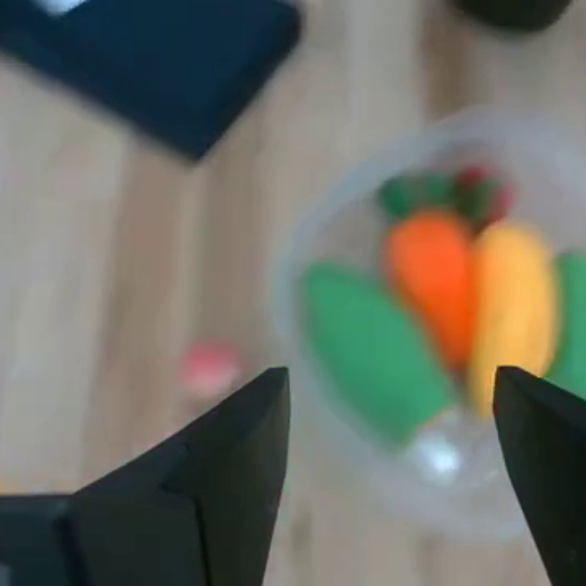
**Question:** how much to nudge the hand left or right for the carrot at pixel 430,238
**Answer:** right 2.8 centimetres

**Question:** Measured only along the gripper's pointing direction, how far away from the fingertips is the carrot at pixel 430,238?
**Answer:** ~13.6 centimetres

